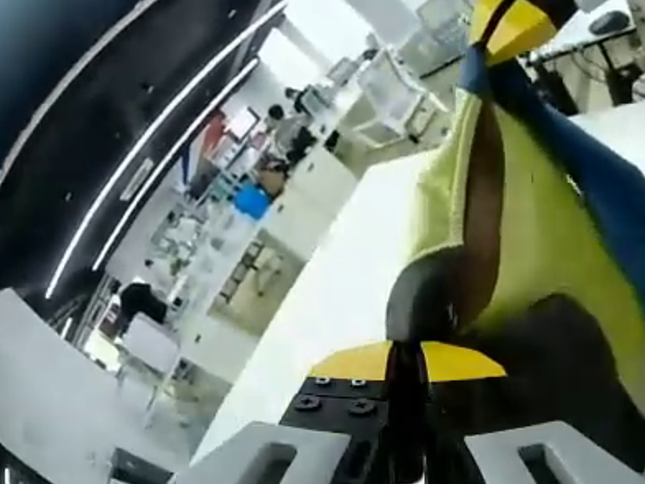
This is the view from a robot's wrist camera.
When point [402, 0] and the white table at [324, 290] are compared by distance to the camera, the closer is the white table at [324, 290].
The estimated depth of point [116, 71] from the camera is 2.74 m.
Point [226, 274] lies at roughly 2.55 m from the camera.
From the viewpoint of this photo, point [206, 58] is 4.70 m away.
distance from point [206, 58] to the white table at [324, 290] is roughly 5.01 m
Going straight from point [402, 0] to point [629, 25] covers 3.89 m.
